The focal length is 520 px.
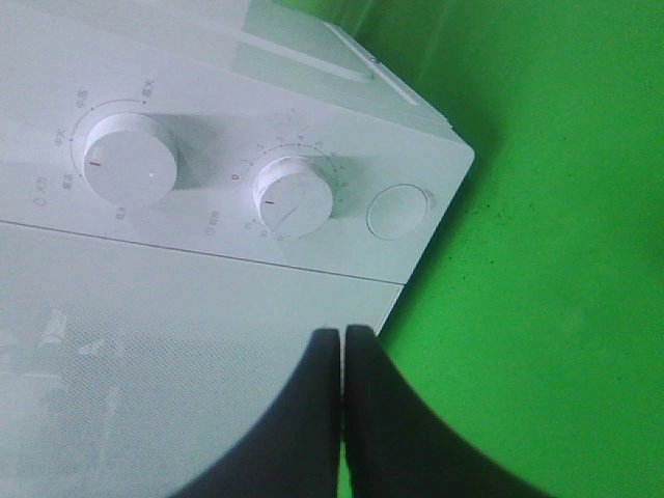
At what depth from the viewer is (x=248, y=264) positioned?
10.89 inches

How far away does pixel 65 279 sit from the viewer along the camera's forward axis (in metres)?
0.255

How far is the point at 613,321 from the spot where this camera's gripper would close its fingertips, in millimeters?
137

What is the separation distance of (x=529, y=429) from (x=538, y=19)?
20.9 centimetres

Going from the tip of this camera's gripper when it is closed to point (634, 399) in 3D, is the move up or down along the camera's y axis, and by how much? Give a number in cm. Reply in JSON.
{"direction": "down", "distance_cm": 3.0}

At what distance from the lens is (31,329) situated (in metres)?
0.265

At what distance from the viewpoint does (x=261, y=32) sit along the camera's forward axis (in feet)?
1.032

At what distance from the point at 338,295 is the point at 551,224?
0.402 feet

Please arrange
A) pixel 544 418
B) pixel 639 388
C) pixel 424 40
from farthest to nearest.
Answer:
pixel 424 40
pixel 544 418
pixel 639 388

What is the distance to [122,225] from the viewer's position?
24.6 centimetres

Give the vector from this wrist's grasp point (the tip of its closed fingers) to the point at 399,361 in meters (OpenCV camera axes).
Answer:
(0.042, 0.050, 0.200)

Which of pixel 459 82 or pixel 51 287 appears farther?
pixel 459 82

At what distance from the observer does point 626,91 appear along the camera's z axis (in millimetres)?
223

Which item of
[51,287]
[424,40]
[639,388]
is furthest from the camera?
[424,40]

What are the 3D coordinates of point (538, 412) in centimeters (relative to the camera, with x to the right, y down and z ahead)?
(8.8, 7.8, 22.3)

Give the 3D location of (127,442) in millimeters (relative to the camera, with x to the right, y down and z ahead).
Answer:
(-129, 133, 329)

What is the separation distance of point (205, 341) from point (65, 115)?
147 millimetres

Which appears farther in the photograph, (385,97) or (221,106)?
(385,97)

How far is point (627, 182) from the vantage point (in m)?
0.212

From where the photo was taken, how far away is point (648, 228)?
19.9 cm

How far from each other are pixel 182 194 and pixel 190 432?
0.578ft

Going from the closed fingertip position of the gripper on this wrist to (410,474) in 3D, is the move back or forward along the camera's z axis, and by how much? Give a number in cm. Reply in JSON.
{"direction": "back", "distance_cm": 5.5}

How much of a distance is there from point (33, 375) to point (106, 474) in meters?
0.105

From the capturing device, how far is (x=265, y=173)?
0.793ft

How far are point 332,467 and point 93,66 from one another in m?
0.191

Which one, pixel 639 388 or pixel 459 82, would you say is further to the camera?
pixel 459 82

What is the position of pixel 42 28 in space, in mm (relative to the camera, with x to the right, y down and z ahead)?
(-107, -74, 194)
